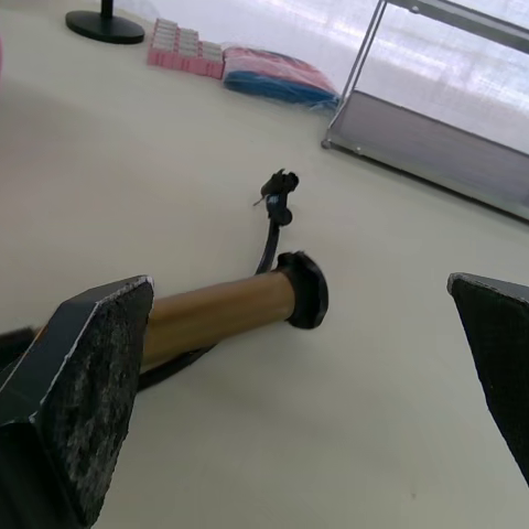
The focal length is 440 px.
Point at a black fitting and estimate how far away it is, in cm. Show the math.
Position in the image: (302, 272)
Endpoints: (295, 253), (313, 328)
Apparent span = √((313 - 295)² + (328 - 253)²) = 77 px
Real span ≈ 4.4 cm
Depth = focal length · real span / apparent span = 440 · 4.4 / 77 = 25.1 cm
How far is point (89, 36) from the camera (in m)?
0.546
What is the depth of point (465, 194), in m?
0.476
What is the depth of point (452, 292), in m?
0.103
